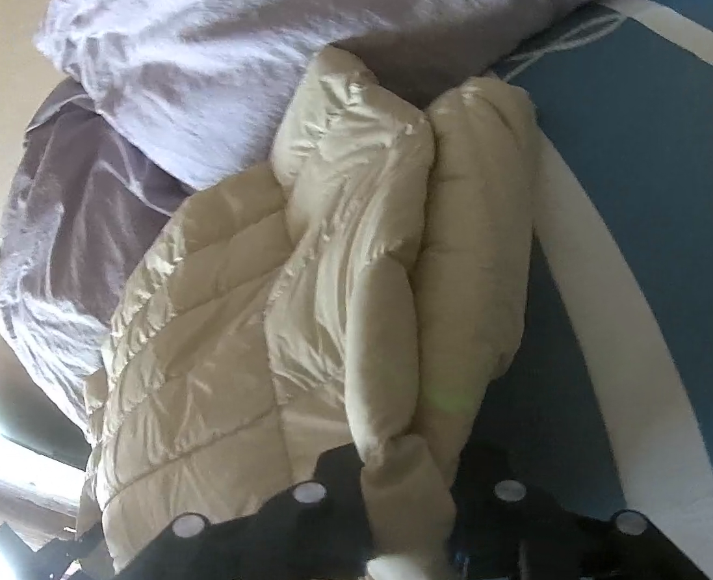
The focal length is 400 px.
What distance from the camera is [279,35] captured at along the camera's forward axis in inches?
8.26

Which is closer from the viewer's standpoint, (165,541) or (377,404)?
(165,541)

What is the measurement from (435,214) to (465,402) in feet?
0.186

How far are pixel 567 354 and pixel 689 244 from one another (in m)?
0.056

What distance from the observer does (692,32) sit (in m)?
0.122

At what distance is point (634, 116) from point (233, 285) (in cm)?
22.2

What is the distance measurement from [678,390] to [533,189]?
10.6 centimetres

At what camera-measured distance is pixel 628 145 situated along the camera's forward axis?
12.9 cm

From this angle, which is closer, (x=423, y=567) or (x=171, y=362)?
(x=423, y=567)

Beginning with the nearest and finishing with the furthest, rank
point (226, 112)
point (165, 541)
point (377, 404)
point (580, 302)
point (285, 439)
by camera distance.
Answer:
1. point (165, 541)
2. point (377, 404)
3. point (580, 302)
4. point (285, 439)
5. point (226, 112)

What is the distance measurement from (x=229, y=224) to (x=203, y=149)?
0.302 ft

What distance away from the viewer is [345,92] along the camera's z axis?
179 millimetres

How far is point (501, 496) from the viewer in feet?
0.237

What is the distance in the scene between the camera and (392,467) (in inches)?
3.18

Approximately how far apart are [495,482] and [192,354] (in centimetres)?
17.6

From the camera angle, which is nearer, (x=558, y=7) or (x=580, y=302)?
(x=580, y=302)

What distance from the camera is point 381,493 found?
0.078 meters

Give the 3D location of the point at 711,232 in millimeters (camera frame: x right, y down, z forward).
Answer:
(112, -21, 89)

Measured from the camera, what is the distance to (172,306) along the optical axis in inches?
8.91

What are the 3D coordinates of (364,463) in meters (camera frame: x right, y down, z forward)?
(0.001, 0.039, 0.085)

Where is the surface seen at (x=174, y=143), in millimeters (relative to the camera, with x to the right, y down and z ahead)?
(-151, -120, 287)

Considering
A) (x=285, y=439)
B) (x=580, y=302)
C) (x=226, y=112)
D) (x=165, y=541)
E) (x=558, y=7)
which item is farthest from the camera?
(x=226, y=112)

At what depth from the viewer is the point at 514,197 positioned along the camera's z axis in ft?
0.407
